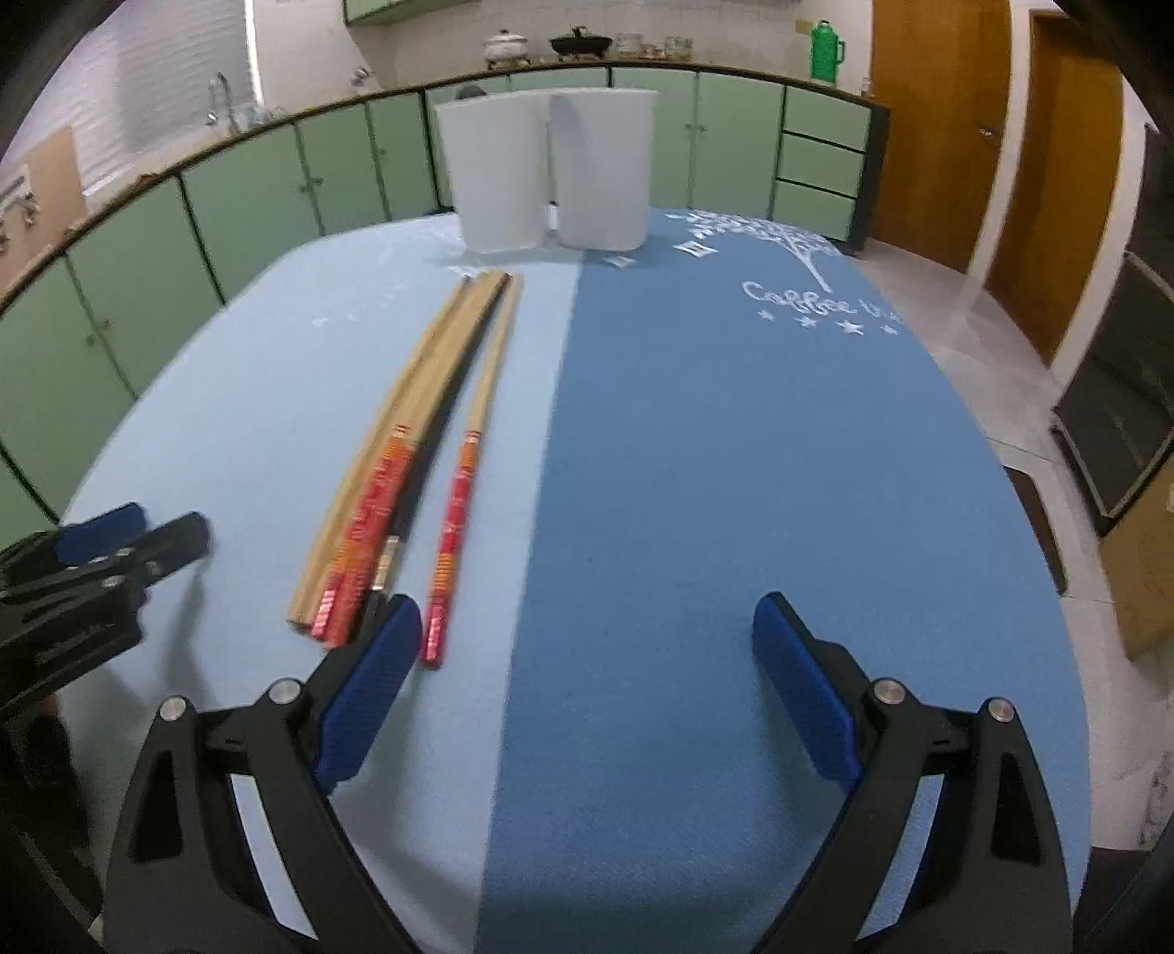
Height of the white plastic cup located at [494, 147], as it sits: 12 cm
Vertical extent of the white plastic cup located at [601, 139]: 11 cm
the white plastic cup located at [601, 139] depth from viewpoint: 23 cm
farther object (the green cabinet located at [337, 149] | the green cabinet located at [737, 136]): the green cabinet located at [737, 136]
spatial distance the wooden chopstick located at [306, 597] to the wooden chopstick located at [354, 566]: 2 cm
